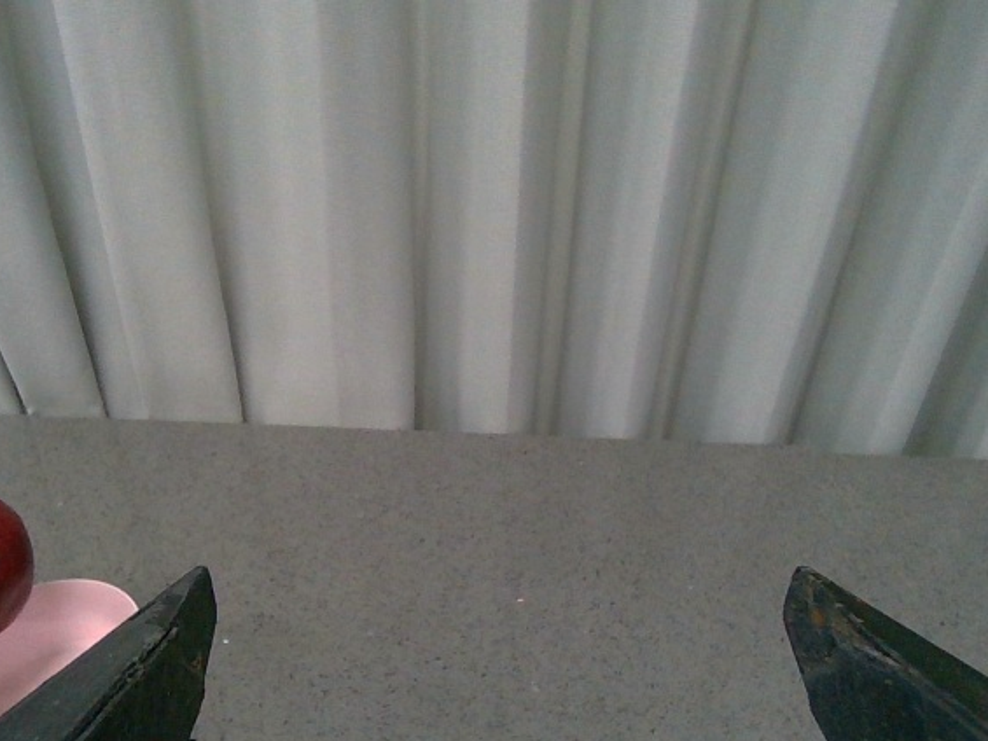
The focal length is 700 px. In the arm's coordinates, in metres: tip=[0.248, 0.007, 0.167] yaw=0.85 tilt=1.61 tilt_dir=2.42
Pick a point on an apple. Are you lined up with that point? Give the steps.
Apple: pixel (6, 563)
Going straight down, the gripper lands: below the picture
Gap right in the picture ≈ -0.197 m
Gap up in the picture ≈ 0.161 m
Picture right, in the arm's axes = (cos(yaw), sin(yaw)) = (cos(0.85), sin(0.85)) = (0.660, 0.751)
Picture up, in the arm's axes = (-sin(yaw), cos(yaw)) = (-0.751, 0.660)
Move = gap right × picture right + gap up × picture up = -0.197 × (0.660, 0.751) + 0.161 × (-0.751, 0.660) = (-0.251, -0.042) m
Goal = tip + move = (0.248, 0.007) + (-0.251, -0.042) = (-0.003, -0.035) m
Length of the move = √((-0.251)² + (-0.042)²) = 0.254 m
Lined up (within 0.02 m)? 0.254 ≥ 0.02, so no
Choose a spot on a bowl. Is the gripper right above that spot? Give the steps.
Bowl: pixel (28, 656)
Going straight down, the gripper lands: below the picture
Gap right in the picture ≈ -0.262 m
Gap up in the picture ≈ 0.233 m
Picture right, in the arm's axes = (cos(yaw), sin(yaw)) = (cos(0.85), sin(0.85)) = (0.660, 0.751)
Picture up, in the arm's axes = (-sin(yaw), cos(yaw)) = (-0.751, 0.660)
Move = gap right × picture right + gap up × picture up = -0.262 × (0.660, 0.751) + 0.233 × (-0.751, 0.660) = (-0.348, -0.043) m
Goal = tip + move = (0.248, 0.007) + (-0.348, -0.043) = (-0.100, -0.036) m
Length of the move = √((-0.348)² + (-0.043)²) = 0.351 m
Lined up (within 0.02 m)? 0.351 ≥ 0.02, so no
